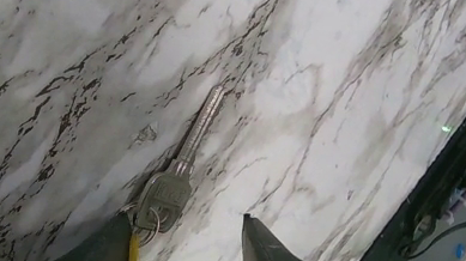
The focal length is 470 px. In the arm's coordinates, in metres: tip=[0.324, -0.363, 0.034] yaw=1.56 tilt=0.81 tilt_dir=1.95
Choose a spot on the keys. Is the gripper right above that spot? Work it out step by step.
Keys: pixel (174, 184)
Where the gripper would land: (155, 208)
Gap right in the picture ~ 0.008 m
Gap up in the picture ~ 0.006 m
Picture right, in the arm's axes = (cos(yaw), sin(yaw)) = (cos(1.56), sin(1.56)) = (0.011, 1.000)
Picture up, in the arm's axes = (-sin(yaw), cos(yaw)) = (-1.000, 0.011)
Move = gap right * picture right + gap up * picture up = 0.008 * (0.011, 1.000) + 0.006 * (-1.000, 0.011) = (-0.006, 0.008) m
Target = tip + move = (0.324, -0.363) + (-0.006, 0.008) = (0.318, -0.355) m
Distance to move = sqrt((-0.006)**2 + 0.008**2) = 0.010 m
Lined up (within 0.02 m)? 0.010 < 0.02, so yes
